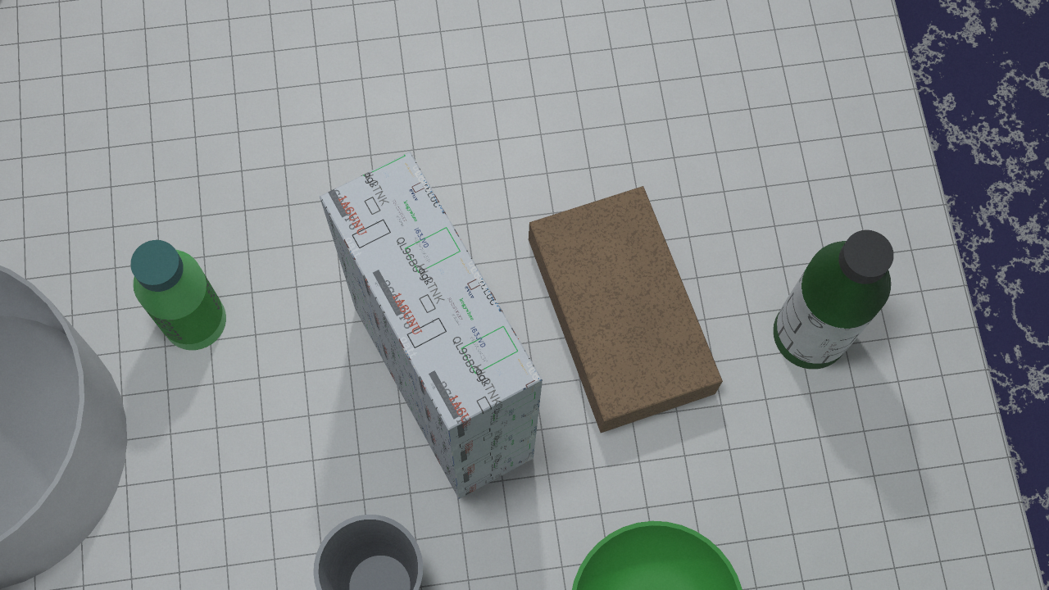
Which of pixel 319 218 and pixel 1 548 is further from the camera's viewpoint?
pixel 319 218

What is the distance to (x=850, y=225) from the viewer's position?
1.015 meters

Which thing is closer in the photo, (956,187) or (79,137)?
(79,137)

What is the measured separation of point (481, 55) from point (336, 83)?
11.1 centimetres

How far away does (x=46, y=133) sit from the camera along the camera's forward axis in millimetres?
1027

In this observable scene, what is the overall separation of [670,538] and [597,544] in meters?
0.051

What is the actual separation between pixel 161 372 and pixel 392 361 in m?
0.188

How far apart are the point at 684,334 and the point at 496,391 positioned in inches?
9.09

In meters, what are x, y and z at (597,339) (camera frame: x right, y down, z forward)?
(0.049, 0.030, 0.946)

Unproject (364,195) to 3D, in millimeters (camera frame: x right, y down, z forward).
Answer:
(-91, -56, 790)

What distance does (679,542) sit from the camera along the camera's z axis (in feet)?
3.018

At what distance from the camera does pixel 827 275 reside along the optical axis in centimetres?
86.1

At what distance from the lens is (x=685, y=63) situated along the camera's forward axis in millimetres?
1054

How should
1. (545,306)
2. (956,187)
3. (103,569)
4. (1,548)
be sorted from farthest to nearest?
(956,187)
(545,306)
(103,569)
(1,548)

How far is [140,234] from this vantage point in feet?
3.291

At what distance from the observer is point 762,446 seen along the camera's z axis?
37.87 inches

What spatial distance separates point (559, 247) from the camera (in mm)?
967

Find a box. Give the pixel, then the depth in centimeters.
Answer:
(623, 309), 95.3 centimeters
